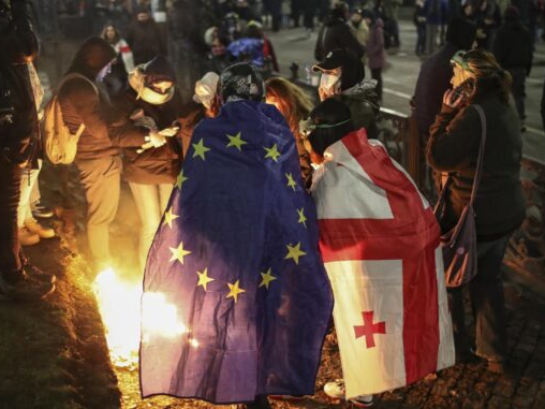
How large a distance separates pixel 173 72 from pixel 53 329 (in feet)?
7.98

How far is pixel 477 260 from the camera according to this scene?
5.45 meters

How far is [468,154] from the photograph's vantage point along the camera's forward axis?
5095mm

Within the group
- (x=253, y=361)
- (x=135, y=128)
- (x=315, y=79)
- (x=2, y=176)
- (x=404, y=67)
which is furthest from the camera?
(x=404, y=67)

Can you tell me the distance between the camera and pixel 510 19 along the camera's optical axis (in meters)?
12.6

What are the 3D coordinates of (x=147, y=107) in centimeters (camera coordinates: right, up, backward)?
(-104, 80, -658)

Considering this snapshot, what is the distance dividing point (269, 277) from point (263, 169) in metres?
0.62

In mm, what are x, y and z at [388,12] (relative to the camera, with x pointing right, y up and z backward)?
(3907, 6446, -26444)

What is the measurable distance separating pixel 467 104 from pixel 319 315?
1.72 metres

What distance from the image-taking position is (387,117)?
864cm

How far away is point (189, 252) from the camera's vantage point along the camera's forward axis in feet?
14.6

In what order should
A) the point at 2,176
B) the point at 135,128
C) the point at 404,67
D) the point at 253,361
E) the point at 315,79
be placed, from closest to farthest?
the point at 253,361 → the point at 2,176 → the point at 135,128 → the point at 315,79 → the point at 404,67

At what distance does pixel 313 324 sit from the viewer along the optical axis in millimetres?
4591

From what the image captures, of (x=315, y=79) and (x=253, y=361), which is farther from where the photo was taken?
(x=315, y=79)

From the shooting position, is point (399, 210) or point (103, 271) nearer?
point (399, 210)

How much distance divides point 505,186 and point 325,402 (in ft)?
6.20

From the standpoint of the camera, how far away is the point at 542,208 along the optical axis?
6506 mm

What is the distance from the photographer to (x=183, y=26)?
20631mm

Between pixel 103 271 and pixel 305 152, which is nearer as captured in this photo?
pixel 305 152

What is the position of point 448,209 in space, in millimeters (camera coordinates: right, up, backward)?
(1231, -37, -5490)

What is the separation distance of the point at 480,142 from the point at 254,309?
6.09 ft

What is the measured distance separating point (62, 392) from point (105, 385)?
0.46m

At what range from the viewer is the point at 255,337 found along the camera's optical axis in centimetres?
446
